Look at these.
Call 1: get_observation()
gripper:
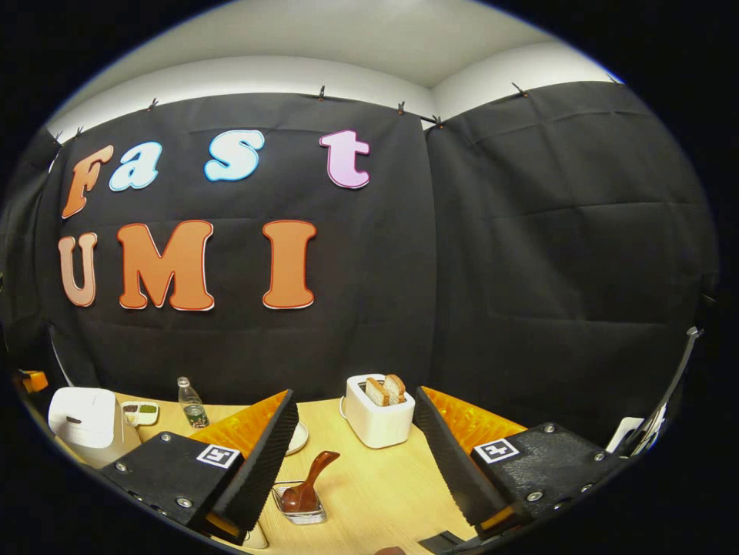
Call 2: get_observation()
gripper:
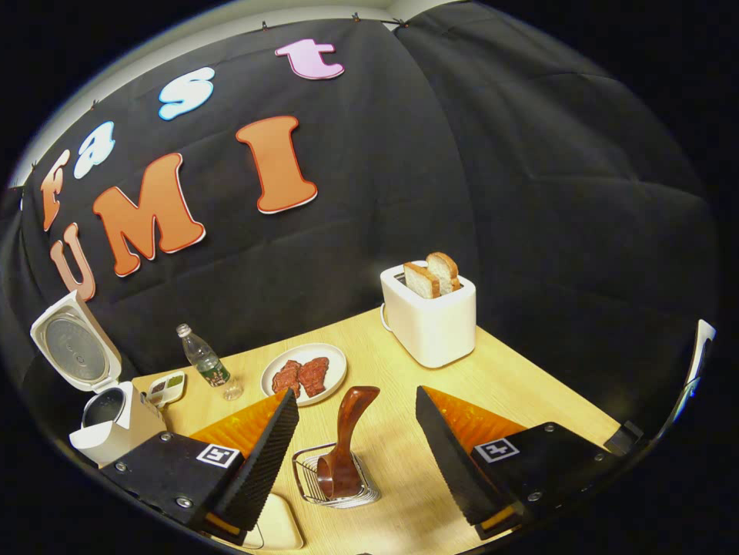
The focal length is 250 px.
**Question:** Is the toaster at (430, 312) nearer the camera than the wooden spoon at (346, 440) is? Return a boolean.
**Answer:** false

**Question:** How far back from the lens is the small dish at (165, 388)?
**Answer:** 46.6 cm

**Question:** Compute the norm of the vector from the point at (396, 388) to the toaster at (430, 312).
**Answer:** 17.4 cm

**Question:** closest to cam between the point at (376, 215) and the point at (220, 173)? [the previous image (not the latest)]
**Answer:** the point at (220, 173)

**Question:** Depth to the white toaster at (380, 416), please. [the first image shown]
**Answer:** 44.5 cm

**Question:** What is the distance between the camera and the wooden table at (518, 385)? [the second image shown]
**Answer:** 31.1 cm

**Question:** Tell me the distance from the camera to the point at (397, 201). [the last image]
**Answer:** 65.3 cm

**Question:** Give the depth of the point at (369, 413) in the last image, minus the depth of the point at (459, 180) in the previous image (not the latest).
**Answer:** -47.2 cm

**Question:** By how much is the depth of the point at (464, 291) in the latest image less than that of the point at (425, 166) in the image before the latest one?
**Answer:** 57.5 cm

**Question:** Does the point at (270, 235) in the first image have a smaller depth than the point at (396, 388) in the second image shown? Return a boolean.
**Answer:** false

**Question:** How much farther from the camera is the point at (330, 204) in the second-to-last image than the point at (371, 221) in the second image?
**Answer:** 11.2 cm

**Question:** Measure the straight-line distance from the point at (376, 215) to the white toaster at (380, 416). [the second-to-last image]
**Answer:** 69.9 cm

